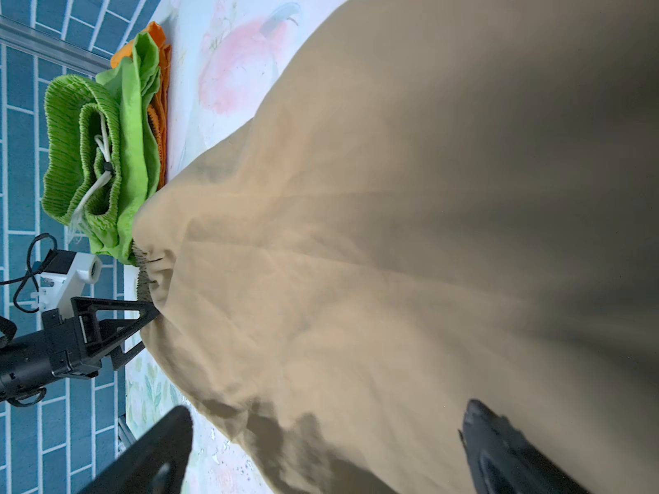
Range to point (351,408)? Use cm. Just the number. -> 16.6
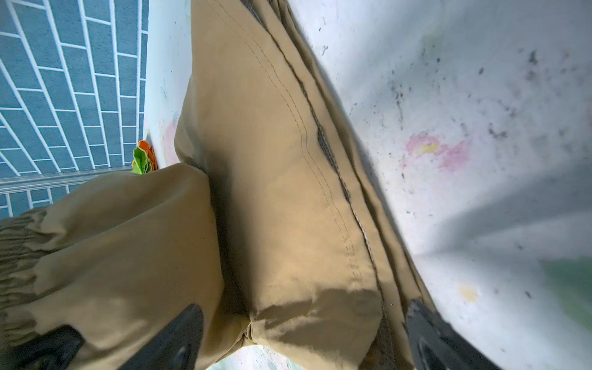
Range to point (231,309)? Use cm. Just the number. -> 22.7
